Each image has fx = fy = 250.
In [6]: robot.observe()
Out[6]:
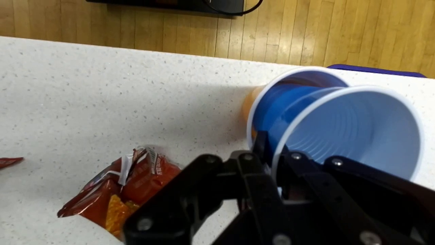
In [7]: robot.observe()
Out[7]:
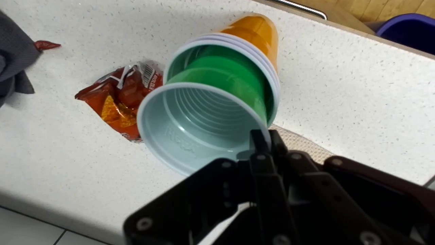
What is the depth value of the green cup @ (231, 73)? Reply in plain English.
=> 0.150 m or so.
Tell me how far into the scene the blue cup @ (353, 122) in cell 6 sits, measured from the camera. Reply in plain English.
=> 0.191 m.
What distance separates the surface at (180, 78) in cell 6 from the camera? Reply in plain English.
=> Roughly 0.282 m from the viewpoint.
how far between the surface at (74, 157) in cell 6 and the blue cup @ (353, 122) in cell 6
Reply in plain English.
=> 0.289 m or so.
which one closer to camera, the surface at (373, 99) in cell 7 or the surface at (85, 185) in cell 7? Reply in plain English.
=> The surface at (373, 99) in cell 7, I think.
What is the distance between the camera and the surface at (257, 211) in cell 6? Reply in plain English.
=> The surface at (257, 211) in cell 6 sits about 0.081 m away.
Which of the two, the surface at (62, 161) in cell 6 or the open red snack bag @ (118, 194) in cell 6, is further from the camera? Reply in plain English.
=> The more distant is the surface at (62, 161) in cell 6.
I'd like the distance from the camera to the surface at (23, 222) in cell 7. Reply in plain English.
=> Maybe 0.629 m.
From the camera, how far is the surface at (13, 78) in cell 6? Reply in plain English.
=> I'd estimate 0.260 m.
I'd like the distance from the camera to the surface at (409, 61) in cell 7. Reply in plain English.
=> Approximately 0.273 m.
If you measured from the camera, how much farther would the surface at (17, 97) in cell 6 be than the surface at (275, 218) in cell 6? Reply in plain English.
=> Close to 0.188 m.
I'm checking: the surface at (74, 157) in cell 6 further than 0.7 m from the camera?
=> nope
